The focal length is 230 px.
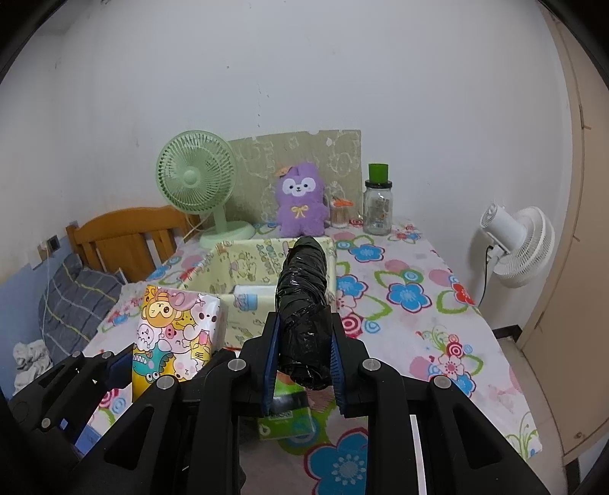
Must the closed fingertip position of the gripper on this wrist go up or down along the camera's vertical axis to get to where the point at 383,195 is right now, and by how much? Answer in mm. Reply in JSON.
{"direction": "up", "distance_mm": 203}

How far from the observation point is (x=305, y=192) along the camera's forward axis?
60.9 centimetres

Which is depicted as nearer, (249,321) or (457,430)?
(457,430)

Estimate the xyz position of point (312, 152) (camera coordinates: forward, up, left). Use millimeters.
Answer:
(648, 326, -29)

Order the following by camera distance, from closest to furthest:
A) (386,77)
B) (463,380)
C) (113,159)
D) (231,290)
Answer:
(463,380)
(231,290)
(386,77)
(113,159)

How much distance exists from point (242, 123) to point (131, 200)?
21.97 inches

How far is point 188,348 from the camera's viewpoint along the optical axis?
10.4cm

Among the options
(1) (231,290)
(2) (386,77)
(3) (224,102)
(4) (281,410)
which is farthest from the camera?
(3) (224,102)

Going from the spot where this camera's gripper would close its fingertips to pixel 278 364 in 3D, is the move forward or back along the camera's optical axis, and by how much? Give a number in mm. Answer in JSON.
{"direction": "back", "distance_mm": 29}

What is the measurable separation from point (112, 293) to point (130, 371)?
976 millimetres

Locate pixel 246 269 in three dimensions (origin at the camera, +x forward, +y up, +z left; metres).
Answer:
(0.405, -0.015, 0.099)

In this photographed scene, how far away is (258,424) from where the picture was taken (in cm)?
18.3

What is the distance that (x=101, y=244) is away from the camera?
0.841m

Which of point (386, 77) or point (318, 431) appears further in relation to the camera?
point (386, 77)

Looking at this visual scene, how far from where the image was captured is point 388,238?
58.1cm

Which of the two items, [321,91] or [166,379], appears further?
[321,91]

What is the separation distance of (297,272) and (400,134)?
2.196ft

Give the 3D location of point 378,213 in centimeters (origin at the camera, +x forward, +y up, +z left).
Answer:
(57.4, 12.2, -19.7)

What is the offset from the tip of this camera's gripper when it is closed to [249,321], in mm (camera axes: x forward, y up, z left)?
(137, -35, 64)

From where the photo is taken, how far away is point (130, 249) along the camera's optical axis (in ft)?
2.750

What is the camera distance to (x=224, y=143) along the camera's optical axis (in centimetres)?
47.1

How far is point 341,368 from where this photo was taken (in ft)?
0.256

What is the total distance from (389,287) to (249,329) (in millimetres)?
256

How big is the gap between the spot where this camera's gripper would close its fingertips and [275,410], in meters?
0.126

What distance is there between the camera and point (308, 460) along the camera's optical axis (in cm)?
16.6

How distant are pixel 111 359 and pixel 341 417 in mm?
219

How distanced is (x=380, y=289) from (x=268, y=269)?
199mm
